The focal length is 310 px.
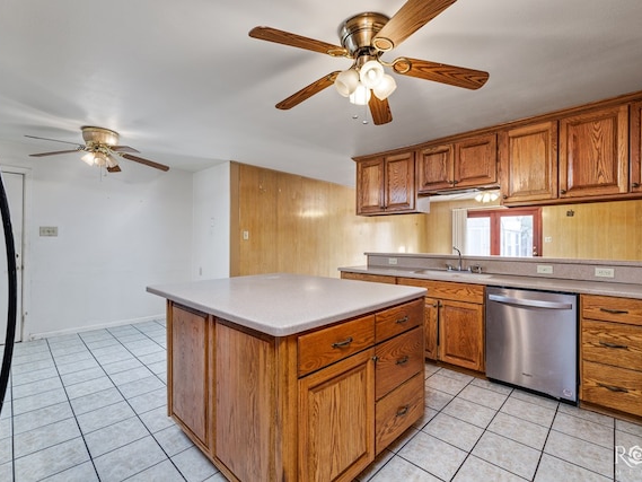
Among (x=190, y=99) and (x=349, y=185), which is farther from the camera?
(x=349, y=185)

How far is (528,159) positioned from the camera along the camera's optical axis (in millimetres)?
2590

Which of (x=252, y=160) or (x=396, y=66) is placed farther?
(x=252, y=160)

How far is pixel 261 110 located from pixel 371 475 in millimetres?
2520

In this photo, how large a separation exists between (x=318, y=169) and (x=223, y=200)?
1.43 metres

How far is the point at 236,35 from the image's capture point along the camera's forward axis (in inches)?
62.0

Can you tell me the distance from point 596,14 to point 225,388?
2.43m

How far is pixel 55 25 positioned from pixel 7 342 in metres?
1.57

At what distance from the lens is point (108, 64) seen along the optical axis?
6.12ft

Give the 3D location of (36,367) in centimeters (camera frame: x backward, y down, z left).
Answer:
(-288, 116, 261)

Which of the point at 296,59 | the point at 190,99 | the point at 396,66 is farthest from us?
the point at 190,99

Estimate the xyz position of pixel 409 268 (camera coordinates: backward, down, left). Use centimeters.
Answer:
(-365, 33, -106)

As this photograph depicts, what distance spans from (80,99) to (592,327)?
4036 millimetres

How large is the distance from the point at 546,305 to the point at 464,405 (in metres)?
0.95

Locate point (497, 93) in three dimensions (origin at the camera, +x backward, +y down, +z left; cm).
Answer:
(-214, -104, -125)

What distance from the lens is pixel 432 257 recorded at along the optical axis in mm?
3490

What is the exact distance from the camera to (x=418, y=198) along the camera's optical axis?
131 inches

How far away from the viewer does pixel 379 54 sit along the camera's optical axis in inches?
58.4

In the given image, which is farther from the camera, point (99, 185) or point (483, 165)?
point (99, 185)

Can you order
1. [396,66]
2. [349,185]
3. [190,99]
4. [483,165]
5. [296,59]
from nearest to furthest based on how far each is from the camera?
[396,66] → [296,59] → [190,99] → [483,165] → [349,185]

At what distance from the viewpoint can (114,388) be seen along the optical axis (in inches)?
98.2

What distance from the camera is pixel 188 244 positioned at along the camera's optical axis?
4811mm

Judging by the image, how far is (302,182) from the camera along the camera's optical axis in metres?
5.02
